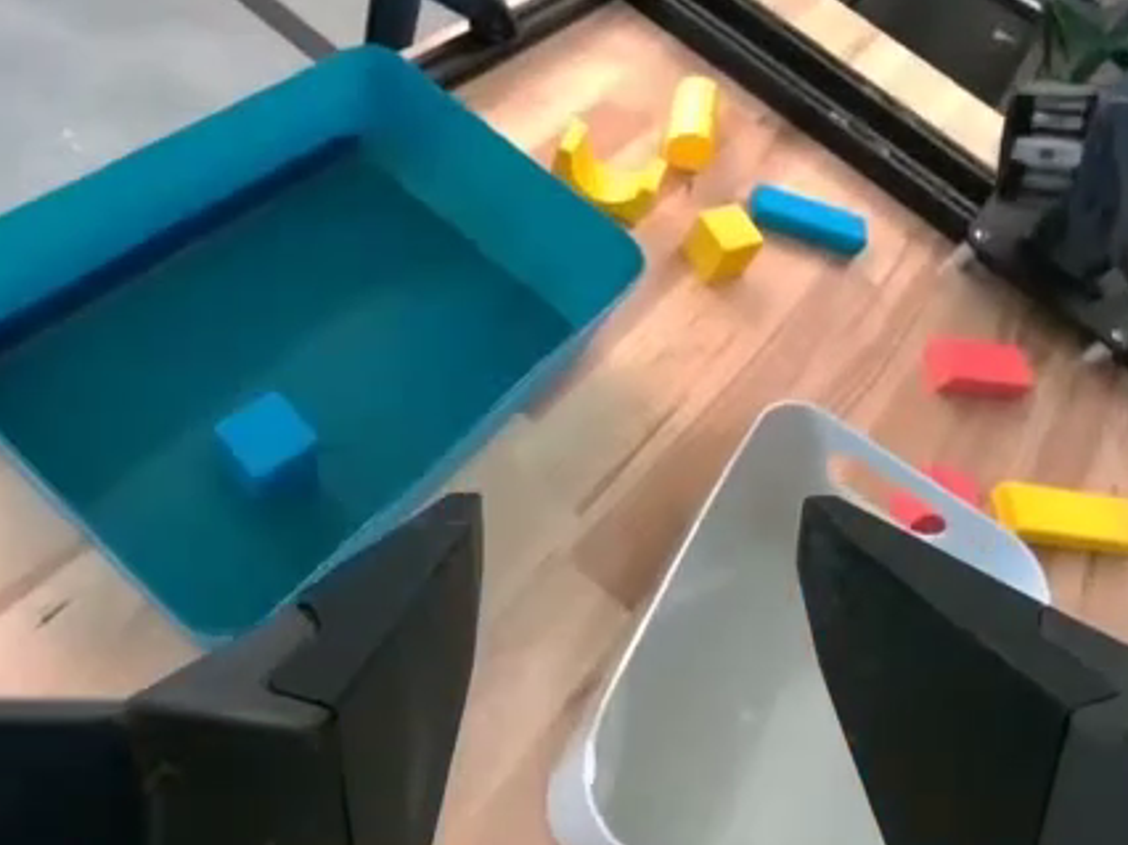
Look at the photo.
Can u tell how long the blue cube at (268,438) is about 0.042 m
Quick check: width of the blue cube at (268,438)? about 0.030 m
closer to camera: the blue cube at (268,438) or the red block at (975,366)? the blue cube
